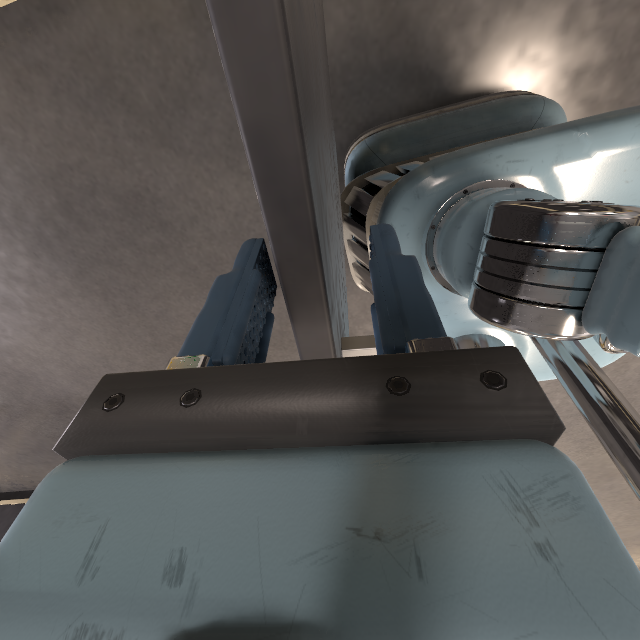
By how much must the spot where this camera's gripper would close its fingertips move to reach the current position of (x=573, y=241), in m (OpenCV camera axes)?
(0.192, -0.030, 0.087)

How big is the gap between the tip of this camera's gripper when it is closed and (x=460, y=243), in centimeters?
28.4

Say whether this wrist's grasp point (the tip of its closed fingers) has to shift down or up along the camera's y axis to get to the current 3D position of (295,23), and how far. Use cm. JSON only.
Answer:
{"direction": "up", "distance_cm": 5.6}

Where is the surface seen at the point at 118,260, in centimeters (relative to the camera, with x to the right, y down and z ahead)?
(-69.2, -20.4, 107.6)

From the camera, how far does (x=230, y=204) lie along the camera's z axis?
3.070ft

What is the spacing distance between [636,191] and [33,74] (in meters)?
1.22

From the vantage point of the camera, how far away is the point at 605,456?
1.90 m

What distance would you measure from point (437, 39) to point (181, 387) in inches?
36.23

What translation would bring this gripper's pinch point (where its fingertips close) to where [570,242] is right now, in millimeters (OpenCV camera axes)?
(191, -29, 88)

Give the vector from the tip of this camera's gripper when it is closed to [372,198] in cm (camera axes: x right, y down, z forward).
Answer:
(10.9, -22.1, 49.7)

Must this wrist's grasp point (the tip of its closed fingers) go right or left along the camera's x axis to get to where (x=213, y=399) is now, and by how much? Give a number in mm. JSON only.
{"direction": "left", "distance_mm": 22}

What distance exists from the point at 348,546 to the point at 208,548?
2.0 cm

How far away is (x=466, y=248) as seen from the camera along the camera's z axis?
36.8 cm

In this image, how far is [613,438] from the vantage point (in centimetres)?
34.5

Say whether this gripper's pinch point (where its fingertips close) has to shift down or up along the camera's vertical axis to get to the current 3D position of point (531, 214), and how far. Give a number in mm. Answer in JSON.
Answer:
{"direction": "up", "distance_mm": 54}

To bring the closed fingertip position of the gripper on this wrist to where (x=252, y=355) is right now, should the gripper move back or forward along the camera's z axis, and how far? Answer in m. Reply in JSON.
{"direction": "back", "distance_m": 0.037}

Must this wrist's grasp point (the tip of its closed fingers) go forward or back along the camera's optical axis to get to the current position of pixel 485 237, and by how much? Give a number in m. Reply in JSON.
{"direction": "forward", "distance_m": 0.150}

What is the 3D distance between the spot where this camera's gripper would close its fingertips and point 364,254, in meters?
0.62

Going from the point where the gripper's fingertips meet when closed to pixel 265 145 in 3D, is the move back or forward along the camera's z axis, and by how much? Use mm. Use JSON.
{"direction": "back", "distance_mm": 62}

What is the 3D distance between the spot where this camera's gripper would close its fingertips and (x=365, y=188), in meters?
0.65
